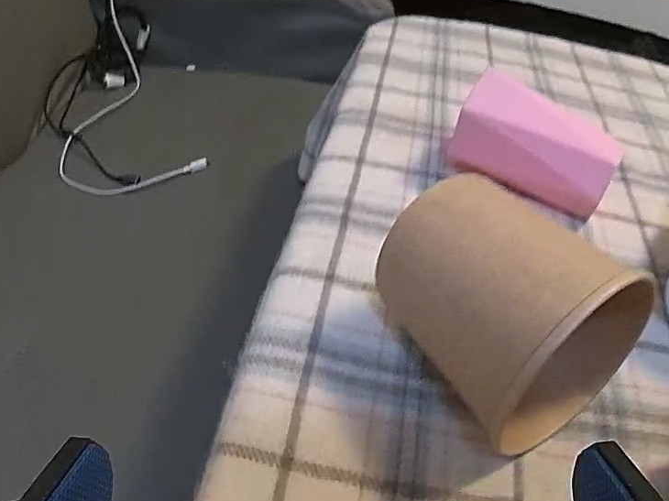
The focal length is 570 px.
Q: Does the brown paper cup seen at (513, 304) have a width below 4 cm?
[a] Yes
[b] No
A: b
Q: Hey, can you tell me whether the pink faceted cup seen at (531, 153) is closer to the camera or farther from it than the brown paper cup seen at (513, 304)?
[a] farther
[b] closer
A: a
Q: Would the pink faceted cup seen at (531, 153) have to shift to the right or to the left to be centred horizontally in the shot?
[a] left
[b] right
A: a
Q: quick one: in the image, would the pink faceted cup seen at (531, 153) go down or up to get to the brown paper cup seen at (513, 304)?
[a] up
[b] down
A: b
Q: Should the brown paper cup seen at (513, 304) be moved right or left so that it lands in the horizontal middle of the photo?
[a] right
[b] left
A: b
